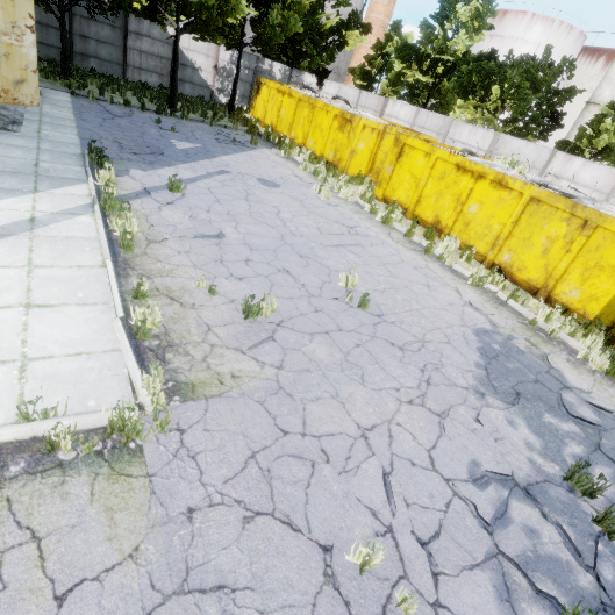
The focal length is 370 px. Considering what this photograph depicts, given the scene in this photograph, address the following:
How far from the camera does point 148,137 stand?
13220 millimetres

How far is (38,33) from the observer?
20.0 meters

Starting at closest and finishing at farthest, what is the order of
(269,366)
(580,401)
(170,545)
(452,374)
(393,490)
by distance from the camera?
1. (170,545)
2. (393,490)
3. (269,366)
4. (452,374)
5. (580,401)

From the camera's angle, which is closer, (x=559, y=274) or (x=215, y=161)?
(x=559, y=274)

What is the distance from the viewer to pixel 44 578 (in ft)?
8.60

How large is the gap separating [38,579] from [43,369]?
2.09m

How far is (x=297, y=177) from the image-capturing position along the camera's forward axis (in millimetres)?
14643

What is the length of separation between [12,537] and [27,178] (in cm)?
764

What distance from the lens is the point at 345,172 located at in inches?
668

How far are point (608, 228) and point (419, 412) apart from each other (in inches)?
299

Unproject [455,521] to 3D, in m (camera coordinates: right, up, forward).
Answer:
(1.52, -2.20, 3.97)

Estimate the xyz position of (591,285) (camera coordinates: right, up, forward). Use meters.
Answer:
(7.07, 0.57, 9.47)

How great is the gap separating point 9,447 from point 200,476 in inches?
65.8

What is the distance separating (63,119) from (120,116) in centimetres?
294

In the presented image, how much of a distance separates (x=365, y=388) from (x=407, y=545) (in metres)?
2.02

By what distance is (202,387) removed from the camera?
4436 millimetres

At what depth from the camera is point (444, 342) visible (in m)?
7.05

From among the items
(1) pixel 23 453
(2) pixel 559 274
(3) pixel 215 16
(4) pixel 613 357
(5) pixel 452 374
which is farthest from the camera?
(3) pixel 215 16

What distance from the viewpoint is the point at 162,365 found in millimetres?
4105

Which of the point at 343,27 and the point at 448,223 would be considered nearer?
the point at 448,223

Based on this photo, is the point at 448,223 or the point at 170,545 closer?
the point at 170,545

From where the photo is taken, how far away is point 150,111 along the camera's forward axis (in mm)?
17464

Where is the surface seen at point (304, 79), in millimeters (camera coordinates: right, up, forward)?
(-302, 18060, 28765)
